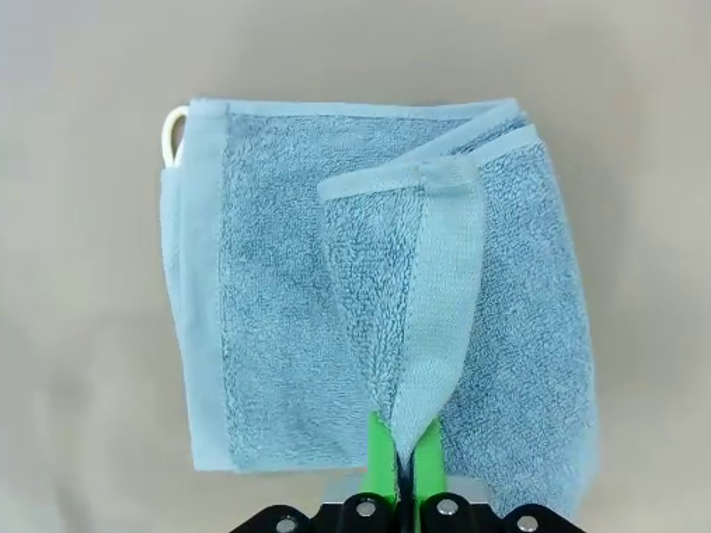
Operator: Could you estimate how far the point at (x=283, y=494) is from the camera in millimeters? A rough figure will do.
Robot: 258 millimeters
Operator: Which of these is closer to the viewer: the point at (x=303, y=24) or the point at (x=373, y=511)?
Robot: The point at (x=373, y=511)
Operator: Find the distance between the point at (x=354, y=24) and the camera. In millimeters, please. A rough figure will do.
Robot: 225 millimeters
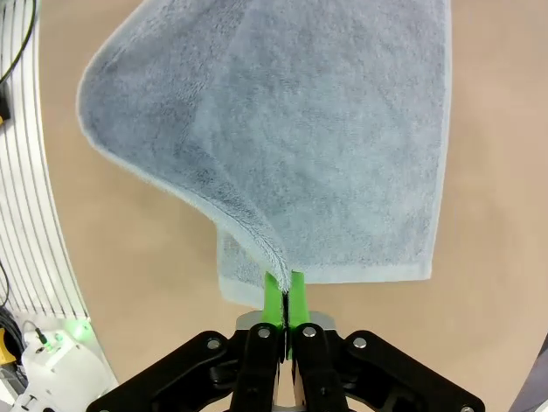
Operator: Could you estimate how far the point at (x=360, y=35) is from the camera in millimeters? A rough figure will do.
Robot: 218 millimeters
Operator: Which of these is closer to the viewer: the point at (x=388, y=108) or the point at (x=114, y=299)?
Robot: The point at (x=388, y=108)
Operator: Find the distance between the point at (x=84, y=193) and the camera. In millimeters, please. A rough figure will do.
Robot: 265 millimeters
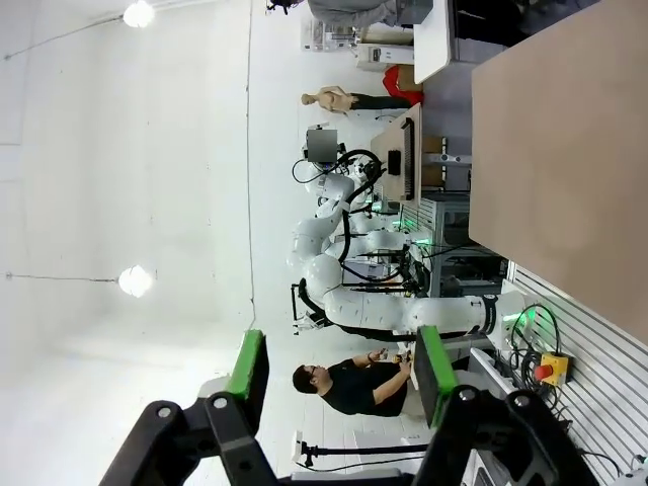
Operator: Could you estimate how far the point at (x=30, y=112) is from the camera in millimeters? A rough figure will do.
Robot: 3419 millimeters
Operator: Find the distance between the point at (x=519, y=375) and the camera. In millimeters, please. A rough figure will do.
Robot: 1022 millimeters
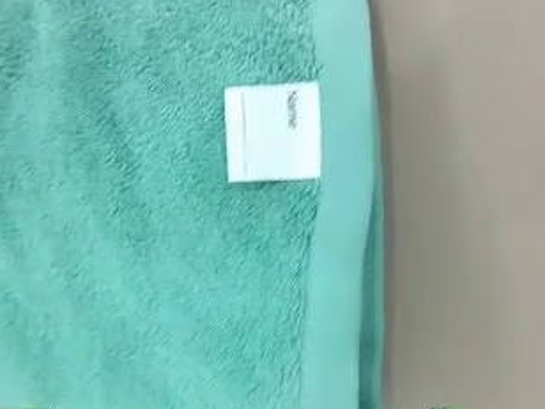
Operator: Could you estimate how far the point at (x=248, y=80) is from the camera in millimeters? A rough figure will do.
Robot: 219 millimeters
Operator: Find the distance between the point at (x=218, y=52) and the camera. In millimeters, please. A rough figure will do.
Robot: 221 millimeters
